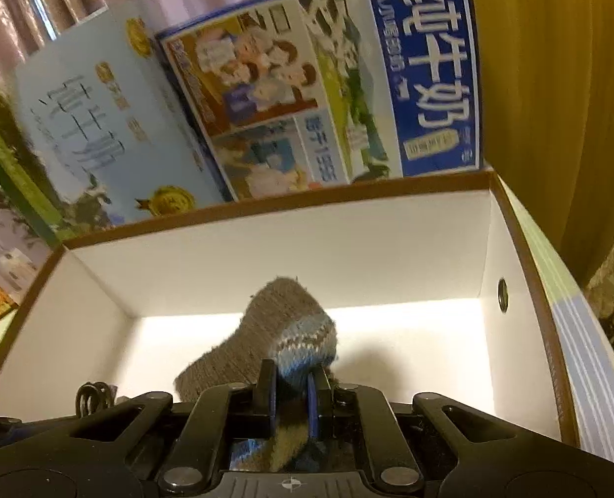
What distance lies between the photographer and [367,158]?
36.2cm

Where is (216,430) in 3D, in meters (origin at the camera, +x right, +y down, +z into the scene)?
(-0.018, 0.037, 0.068)

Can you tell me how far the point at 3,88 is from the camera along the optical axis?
0.217m

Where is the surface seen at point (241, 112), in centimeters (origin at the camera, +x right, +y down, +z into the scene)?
(-5.9, -12.8, 32.6)

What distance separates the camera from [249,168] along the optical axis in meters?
0.368

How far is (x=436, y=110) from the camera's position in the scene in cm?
32.4

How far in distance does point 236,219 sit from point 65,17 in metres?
1.176

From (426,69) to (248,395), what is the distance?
1.031ft

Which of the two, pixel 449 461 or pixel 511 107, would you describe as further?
pixel 511 107

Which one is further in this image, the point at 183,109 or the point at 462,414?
the point at 183,109

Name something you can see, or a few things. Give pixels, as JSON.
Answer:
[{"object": "knitted sock", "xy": [277, 330]}]

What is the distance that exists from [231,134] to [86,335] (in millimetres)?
234

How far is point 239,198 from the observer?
39.2 centimetres

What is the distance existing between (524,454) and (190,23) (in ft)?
1.130

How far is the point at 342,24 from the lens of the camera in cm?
27.1

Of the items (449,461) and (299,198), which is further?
(299,198)

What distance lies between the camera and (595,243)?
640mm

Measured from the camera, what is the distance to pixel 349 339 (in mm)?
269
